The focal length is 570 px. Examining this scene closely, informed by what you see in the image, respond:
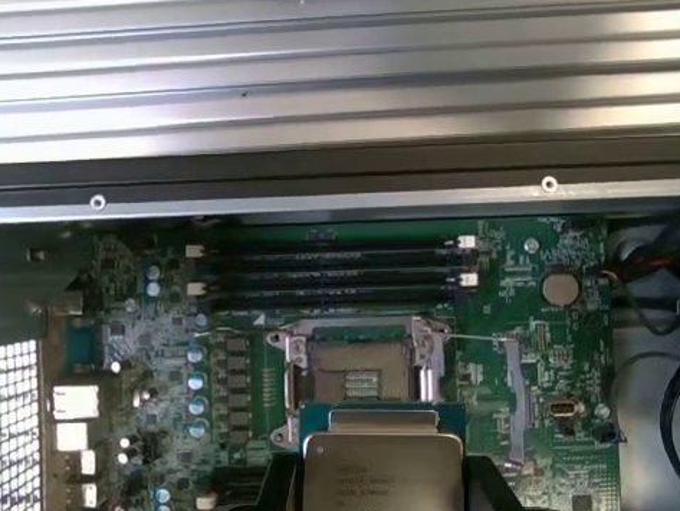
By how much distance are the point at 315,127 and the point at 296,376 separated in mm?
152

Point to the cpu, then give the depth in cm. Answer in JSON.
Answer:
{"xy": [381, 495], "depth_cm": 12.8}

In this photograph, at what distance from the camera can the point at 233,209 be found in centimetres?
17.1

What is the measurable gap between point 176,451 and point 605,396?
246 mm

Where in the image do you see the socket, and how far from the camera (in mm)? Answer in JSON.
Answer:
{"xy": [357, 369], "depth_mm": 315}

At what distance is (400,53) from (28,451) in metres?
0.302

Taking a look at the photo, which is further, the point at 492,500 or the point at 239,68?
the point at 239,68

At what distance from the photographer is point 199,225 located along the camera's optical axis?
0.311m

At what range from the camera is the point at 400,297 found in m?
0.320

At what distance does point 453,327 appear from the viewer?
321mm

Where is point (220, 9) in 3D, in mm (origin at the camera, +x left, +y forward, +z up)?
(75, 356, 155)

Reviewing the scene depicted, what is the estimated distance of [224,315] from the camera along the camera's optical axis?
324 mm

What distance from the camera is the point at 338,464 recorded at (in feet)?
0.424

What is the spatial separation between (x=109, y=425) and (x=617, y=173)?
0.290 meters

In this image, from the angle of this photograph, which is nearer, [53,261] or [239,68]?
[53,261]

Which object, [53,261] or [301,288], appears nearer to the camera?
[53,261]

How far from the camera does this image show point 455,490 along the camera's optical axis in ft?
0.417

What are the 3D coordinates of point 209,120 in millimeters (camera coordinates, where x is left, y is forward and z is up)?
(82, 354, 85)

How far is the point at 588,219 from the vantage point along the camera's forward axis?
32.1 centimetres
